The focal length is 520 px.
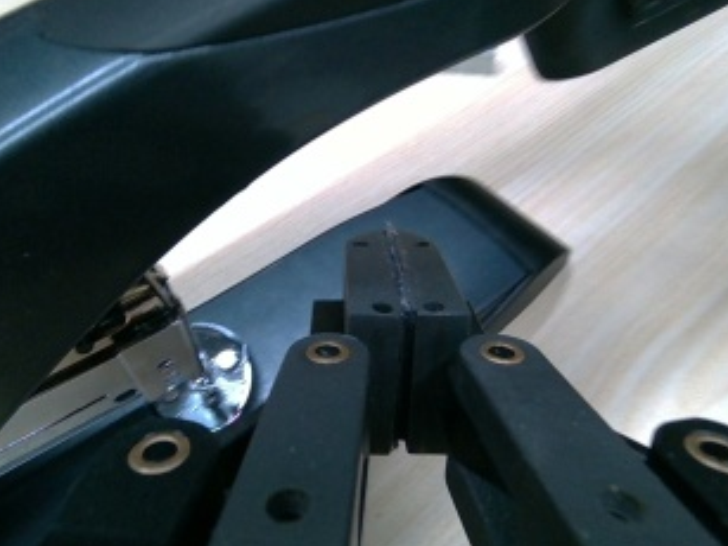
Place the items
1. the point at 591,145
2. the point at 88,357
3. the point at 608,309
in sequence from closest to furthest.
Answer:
1. the point at 88,357
2. the point at 608,309
3. the point at 591,145

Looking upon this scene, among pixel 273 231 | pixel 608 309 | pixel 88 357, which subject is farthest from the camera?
pixel 273 231

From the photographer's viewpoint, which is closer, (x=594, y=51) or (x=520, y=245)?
(x=594, y=51)

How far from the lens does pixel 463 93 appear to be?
216mm

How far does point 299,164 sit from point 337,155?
15 millimetres

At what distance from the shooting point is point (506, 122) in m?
0.203

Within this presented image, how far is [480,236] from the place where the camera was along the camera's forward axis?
0.452 ft

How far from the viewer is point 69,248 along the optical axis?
59 millimetres

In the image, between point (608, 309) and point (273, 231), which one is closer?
point (608, 309)

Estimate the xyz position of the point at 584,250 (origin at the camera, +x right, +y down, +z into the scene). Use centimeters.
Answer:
(6.7, -0.7, 15.8)

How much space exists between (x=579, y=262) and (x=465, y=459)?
0.100 metres

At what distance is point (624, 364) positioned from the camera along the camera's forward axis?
0.432ft

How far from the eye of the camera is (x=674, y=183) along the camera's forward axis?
17.7 cm

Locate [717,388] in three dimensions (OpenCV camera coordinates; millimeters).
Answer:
(86, 28, 127)

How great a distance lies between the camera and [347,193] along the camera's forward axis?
176 mm

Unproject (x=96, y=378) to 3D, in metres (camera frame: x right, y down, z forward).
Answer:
(-0.046, 0.018, 0.087)

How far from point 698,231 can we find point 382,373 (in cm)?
13.7

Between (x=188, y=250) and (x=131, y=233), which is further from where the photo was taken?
(x=188, y=250)

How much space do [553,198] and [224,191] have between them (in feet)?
0.438

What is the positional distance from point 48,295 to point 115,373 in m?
0.032

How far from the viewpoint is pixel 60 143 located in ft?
0.173

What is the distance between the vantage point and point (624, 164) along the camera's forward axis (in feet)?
0.604

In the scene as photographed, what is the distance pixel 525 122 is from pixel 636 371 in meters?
0.111
